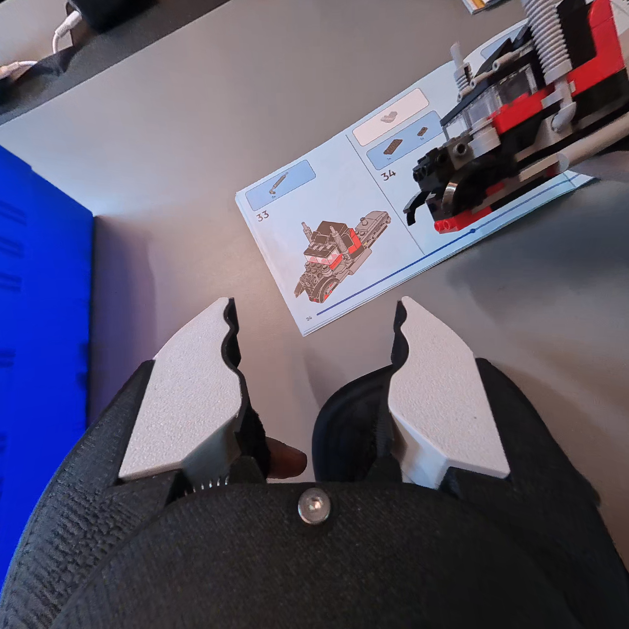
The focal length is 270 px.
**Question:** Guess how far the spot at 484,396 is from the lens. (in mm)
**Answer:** 75 millimetres.

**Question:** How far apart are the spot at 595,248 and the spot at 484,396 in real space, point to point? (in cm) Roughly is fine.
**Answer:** 16 centimetres.

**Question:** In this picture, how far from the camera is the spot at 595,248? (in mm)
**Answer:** 162 millimetres.

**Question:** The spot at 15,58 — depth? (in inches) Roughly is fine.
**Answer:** 12 inches.

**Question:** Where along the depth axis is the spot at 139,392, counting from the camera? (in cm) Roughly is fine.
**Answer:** 8 centimetres.

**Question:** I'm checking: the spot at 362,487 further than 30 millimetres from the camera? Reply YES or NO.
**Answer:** YES.

